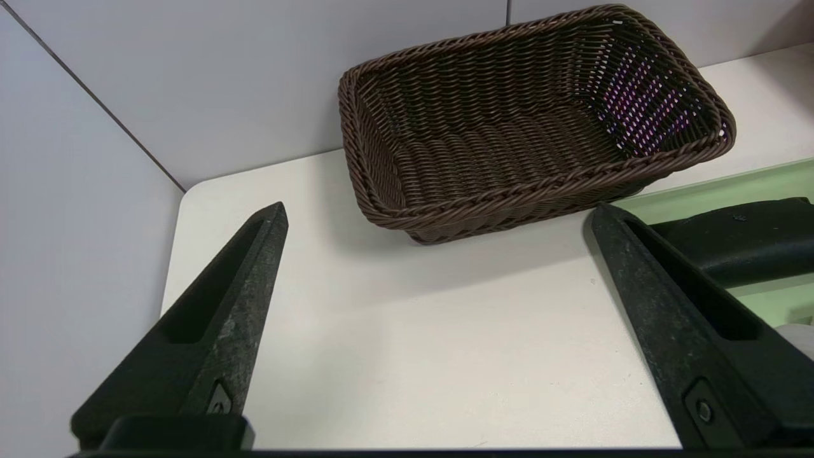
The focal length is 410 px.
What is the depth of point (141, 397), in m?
0.06
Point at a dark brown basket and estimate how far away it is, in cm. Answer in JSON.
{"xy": [516, 123], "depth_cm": 46.0}
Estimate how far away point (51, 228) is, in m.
0.32
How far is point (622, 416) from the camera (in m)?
0.30
